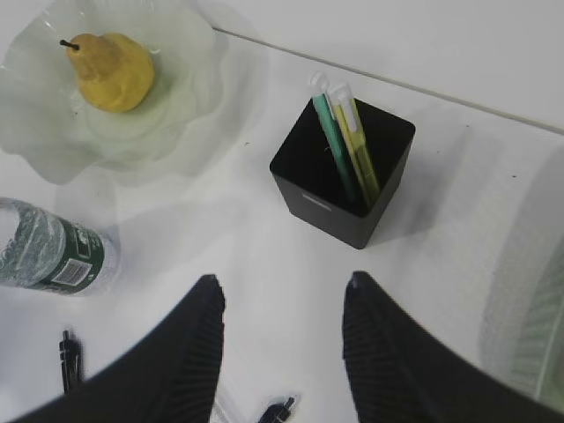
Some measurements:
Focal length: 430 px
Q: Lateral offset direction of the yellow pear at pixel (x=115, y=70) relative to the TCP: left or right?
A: Left
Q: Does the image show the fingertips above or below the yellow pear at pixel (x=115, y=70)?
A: Below
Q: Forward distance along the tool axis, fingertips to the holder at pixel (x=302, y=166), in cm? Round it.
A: 21 cm
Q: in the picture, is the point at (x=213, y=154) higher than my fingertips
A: Yes
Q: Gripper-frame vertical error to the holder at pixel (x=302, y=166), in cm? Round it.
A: Down by 4 cm
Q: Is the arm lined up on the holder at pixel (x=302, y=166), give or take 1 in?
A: No
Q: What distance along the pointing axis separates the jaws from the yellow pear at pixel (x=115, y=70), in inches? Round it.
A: 12 in
